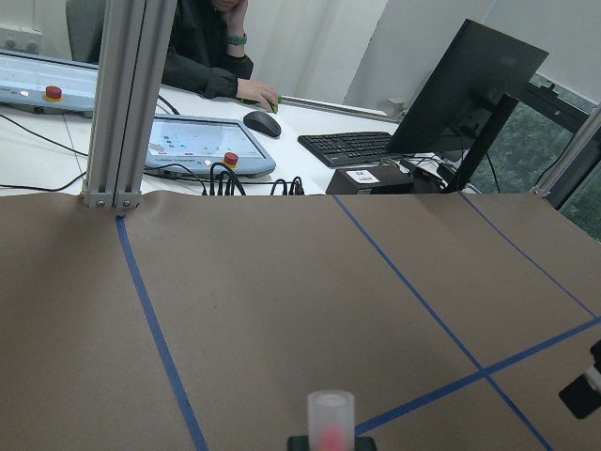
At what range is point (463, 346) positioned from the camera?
24.39 inches

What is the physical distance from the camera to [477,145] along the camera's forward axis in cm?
114.1

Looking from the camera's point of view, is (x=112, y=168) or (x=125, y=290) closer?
(x=125, y=290)

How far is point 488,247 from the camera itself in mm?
897

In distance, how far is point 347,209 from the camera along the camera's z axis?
2.639 ft

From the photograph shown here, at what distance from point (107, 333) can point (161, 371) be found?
0.221 ft

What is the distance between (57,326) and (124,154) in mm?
217

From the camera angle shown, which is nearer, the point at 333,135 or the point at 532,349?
the point at 532,349

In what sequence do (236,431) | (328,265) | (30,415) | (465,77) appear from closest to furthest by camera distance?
(30,415) < (236,431) < (328,265) < (465,77)

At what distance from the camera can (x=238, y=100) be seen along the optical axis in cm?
129.7

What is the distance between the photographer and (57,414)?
0.358 meters

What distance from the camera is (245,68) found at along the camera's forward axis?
4.739 feet

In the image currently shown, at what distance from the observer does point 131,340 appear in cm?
43.6

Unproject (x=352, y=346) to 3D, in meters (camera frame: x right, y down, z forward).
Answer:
(0.064, 0.147, 0.541)

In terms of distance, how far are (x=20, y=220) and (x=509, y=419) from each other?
2.081 feet

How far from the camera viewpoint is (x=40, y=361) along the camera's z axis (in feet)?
1.270

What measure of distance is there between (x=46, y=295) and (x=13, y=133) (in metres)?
0.508

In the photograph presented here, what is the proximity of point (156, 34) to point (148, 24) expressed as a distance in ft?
0.040

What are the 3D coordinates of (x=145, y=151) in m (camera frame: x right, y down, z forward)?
(-0.194, -0.095, 0.545)

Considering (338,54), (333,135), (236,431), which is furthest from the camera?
(338,54)

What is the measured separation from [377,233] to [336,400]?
645 mm

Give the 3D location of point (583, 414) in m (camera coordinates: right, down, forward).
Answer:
(0.218, 0.144, 0.334)

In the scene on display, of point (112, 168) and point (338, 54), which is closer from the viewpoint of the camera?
point (112, 168)
